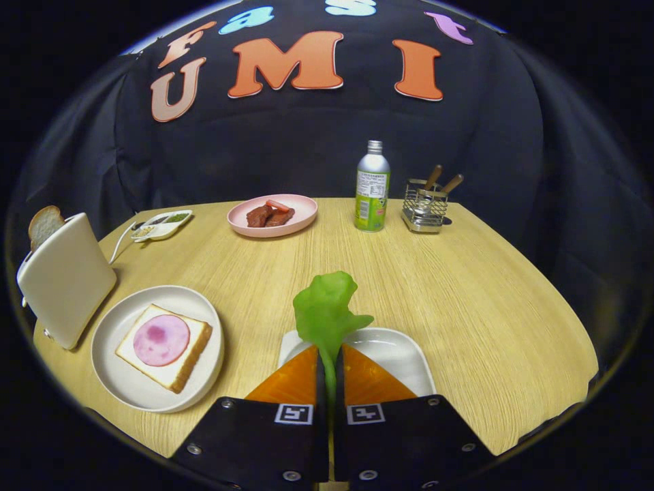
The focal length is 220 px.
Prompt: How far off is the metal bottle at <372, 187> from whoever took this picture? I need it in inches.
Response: 15.6 in.

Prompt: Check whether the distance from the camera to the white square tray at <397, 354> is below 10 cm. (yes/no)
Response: No

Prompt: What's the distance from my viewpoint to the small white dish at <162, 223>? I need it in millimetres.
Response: About 478 mm from the camera.

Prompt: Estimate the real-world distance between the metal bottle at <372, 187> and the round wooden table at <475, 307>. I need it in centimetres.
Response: It comes to 29.2 cm.

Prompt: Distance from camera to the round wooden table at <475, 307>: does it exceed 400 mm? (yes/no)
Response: No

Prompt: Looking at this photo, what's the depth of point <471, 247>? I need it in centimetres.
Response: Somewhere near 38.3 cm.

